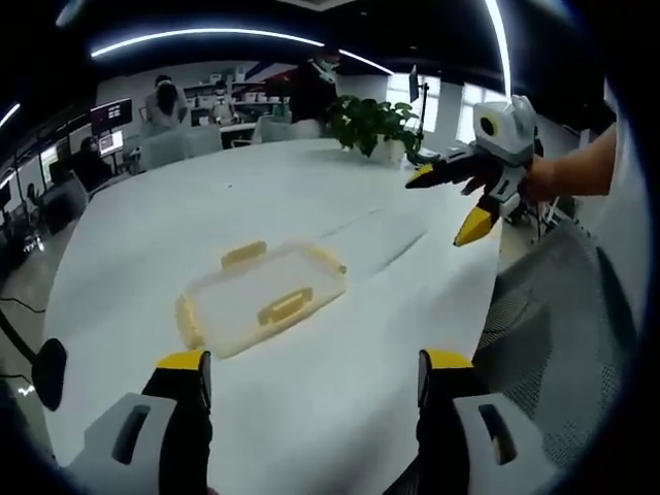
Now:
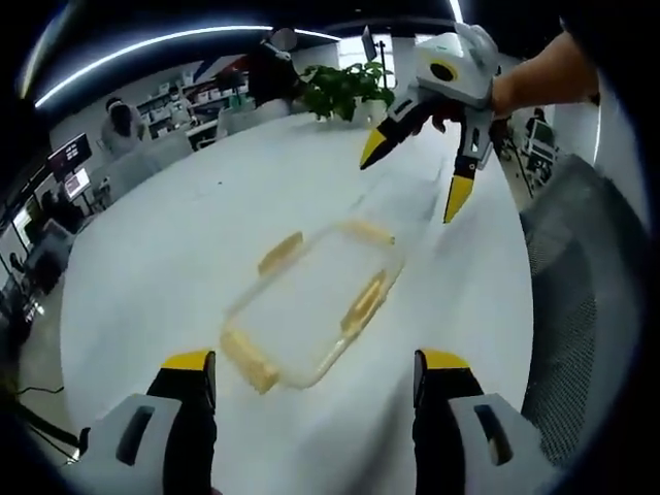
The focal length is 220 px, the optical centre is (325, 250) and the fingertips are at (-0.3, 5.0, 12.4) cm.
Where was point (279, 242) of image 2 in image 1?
[243, 246]
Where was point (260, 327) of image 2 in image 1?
[207, 304]
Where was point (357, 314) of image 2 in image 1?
[275, 314]
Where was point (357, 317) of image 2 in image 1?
[275, 316]
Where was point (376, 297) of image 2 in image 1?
[300, 309]
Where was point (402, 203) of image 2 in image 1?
[377, 241]
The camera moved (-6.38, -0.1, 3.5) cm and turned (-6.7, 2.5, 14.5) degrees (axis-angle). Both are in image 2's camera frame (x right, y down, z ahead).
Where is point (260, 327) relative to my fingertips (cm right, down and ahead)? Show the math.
In image 1: (207, 304)
Lens distortion: too large to triangulate
Depth by eye ≈ 17.9 cm
Right of the camera ≈ -5.7 cm
Down from the camera ≈ 6.8 cm
Offset = (right, down, depth) - fingertips = (-5.7, 6.8, 17.9) - (-0.3, 5.0, 12.4) = (-5.4, 1.8, 5.5) cm
Would closing now pinch that exact spot? no
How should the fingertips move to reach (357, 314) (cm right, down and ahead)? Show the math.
In image 1: (275, 314)
Lens distortion: small
With the camera's turn undone = (275, 314) rotated by (6.7, -2.5, -14.5) degrees = (281, 299)
Parallax in x = 281 - 357 = -76 px
Pixels from centre = 281 - 325 = -44 px
Depth = (focal length * move right - pixels from centre * move ahead) / parallax = (220 * (-6.38) - (-44) * 3.5) / (-76) = (-1403.6 - (-154)) / (-76) = -1249.6 / (-76) = 16.4 cm
Right of the camera ≈ 2.5 cm
Down from the camera ≈ 4.9 cm
Offset = (right, down, depth) - fingertips = (2.5, 4.9, 16.4) - (-0.3, 5.0, 12.4) = (2.8, -0.1, 4.0) cm
Would closing now pinch that exact spot? no
